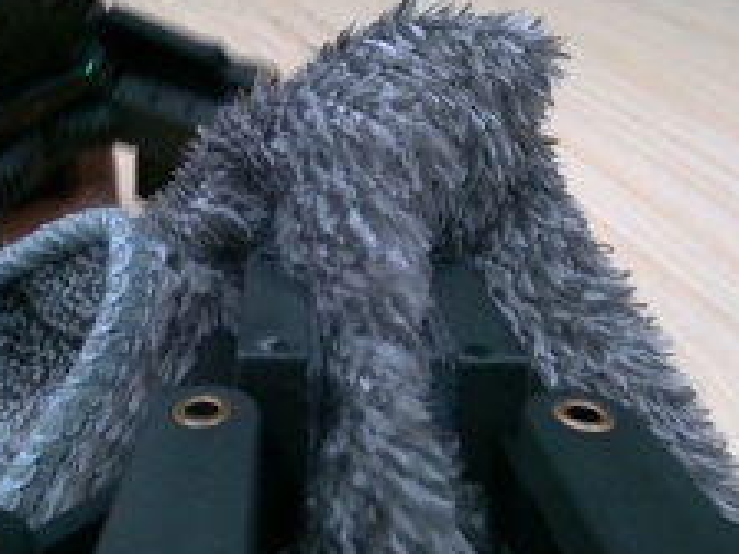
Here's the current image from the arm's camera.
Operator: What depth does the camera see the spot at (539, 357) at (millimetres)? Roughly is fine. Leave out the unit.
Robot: 98
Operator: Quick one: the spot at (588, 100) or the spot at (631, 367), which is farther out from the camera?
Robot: spot at (588, 100)
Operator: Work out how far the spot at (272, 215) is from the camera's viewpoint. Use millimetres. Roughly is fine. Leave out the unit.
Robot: 90
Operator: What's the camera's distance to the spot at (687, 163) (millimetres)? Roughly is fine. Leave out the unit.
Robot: 364
